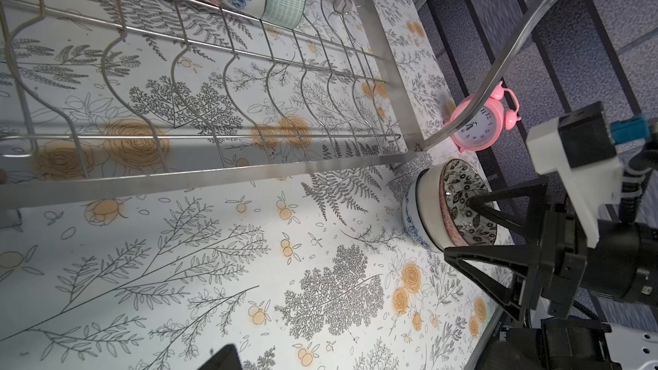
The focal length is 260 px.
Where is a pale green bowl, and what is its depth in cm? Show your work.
Position in the image: (284, 2)
Edges: (266, 2), (304, 6)
Size in pixels = √((304 − 266)² + (6 − 2)²) = 38 px
Real size ≈ 3.5 cm
Distance from the camera = focal length × real size / size in pixels = 260 × 3.5 / 38 = 23.9 cm
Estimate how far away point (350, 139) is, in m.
0.361
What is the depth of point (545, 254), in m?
0.191
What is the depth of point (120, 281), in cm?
17.5
